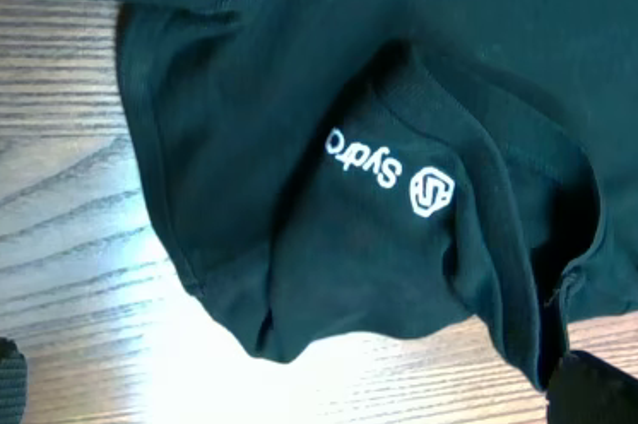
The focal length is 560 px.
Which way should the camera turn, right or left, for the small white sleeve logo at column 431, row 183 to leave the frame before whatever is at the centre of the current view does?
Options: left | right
left
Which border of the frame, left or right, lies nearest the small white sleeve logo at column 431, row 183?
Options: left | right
right
